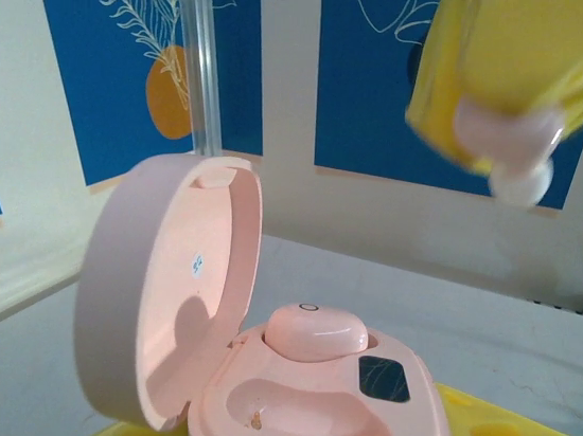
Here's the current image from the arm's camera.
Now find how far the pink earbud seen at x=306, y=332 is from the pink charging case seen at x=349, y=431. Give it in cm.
It's about 2.5 cm.
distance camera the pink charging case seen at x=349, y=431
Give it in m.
0.063 m.
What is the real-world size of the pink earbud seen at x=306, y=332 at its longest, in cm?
2.2 cm end to end.
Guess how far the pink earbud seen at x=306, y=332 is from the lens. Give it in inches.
I'd estimate 3.3 in.
